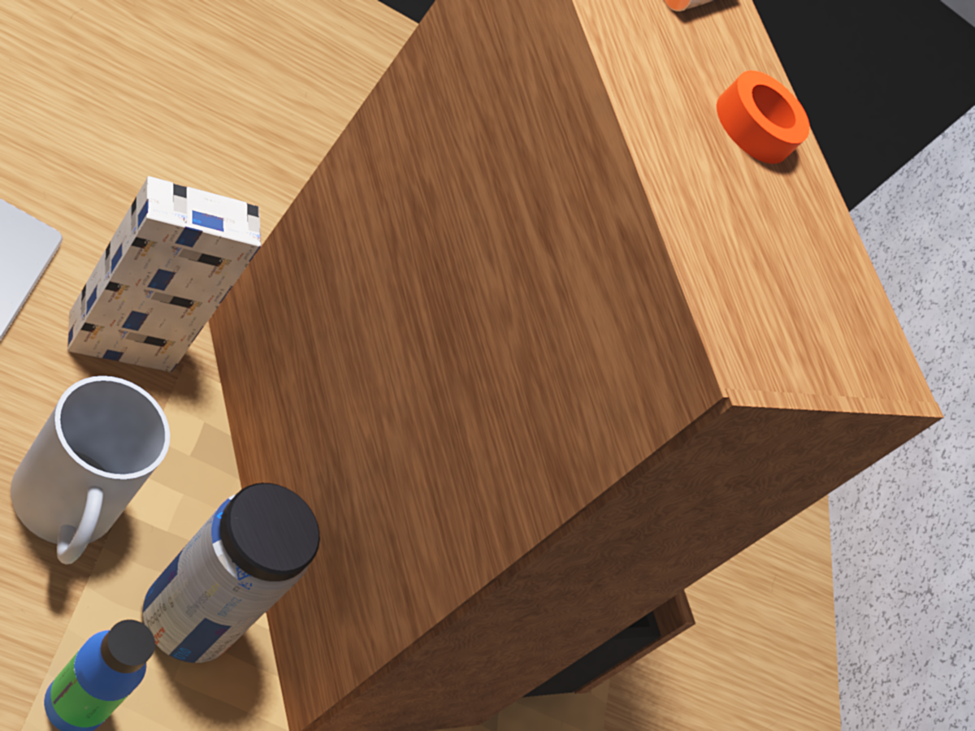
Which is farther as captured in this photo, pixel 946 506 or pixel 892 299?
pixel 892 299

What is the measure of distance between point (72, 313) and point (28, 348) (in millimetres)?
45

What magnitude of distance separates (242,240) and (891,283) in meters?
0.823

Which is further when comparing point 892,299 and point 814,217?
point 892,299

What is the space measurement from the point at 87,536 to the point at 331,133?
0.570 metres

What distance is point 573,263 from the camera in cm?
76.9

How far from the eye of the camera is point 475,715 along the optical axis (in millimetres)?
1066

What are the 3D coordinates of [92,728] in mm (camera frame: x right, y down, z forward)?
(-259, 238, 924)

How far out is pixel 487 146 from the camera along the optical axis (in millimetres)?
844

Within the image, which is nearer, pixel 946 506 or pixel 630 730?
pixel 630 730

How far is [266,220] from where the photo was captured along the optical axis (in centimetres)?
125.9

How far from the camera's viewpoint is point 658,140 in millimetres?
755

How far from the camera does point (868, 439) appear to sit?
29.89 inches

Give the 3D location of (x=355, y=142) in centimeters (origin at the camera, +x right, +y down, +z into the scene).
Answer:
(-9.1, -15.4, 97.6)

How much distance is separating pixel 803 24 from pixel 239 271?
267.5 centimetres

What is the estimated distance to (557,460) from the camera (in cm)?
77.0

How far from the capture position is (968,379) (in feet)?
4.451
